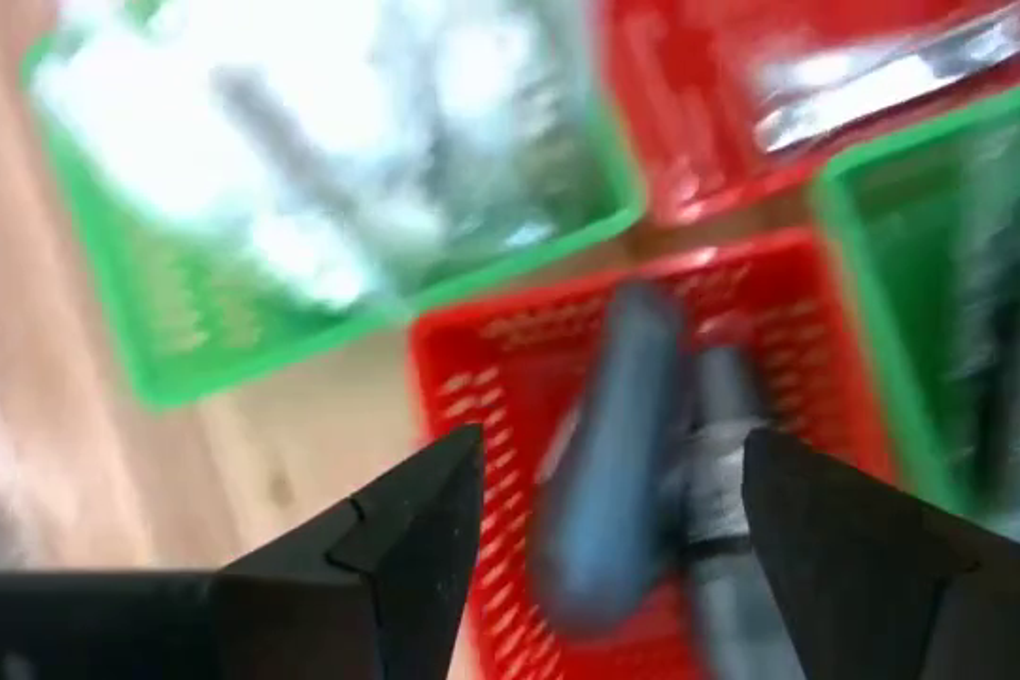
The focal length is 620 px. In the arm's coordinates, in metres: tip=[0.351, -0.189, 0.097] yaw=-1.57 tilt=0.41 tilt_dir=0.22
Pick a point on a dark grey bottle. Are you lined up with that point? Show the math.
Dark grey bottle: at (601, 471)
Going straight down, the gripper lands at: (616, 427)
Error right in the image ≈ -0.003 m
Error up in the image ≈ -0.011 m
Image right, in the arm's axes = (cos(yaw), sin(yaw)) = (cos(-1.57), sin(-1.57)) = (0.001, -1.000)
Image up, in the arm's axes = (-sin(yaw), cos(yaw)) = (1.000, 0.001)
Move = error right × image right + error up × image up = -0.003 × (0.001, -1.000) + (-0.011) × (1.000, 0.001) = (-0.011, 0.003) m
New position = tip + move = (0.351, -0.189) + (-0.011, 0.003) = (0.340, -0.186) m
Distance to move = √((-0.011)² + 0.003²) = 0.011 m
Lined up (within 0.02 m)? 0.011 < 0.02, so yes
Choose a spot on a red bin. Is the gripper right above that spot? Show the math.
Red bin: at (499, 350)
Going straight down, the gripper lands at: (616, 427)
Error right in the image ≈ -0.037 m
Error up in the image ≈ 0.020 m
Image right, in the arm's axes = (cos(yaw), sin(yaw)) = (cos(-1.57), sin(-1.57)) = (0.001, -1.000)
Image up, in the arm's axes = (-sin(yaw), cos(yaw)) = (1.000, 0.001)
Move = error right × image right + error up × image up = -0.037 × (0.001, -1.000) + 0.020 × (1.000, 0.001) = (0.020, 0.037) m
New position = tip + move = (0.351, -0.189) + (0.020, 0.037) = (0.371, -0.152) m
Distance to move = √(0.020² + 0.037²) = 0.042 m
Lined up (within 0.02 m)? 0.042 ≥ 0.02, so no
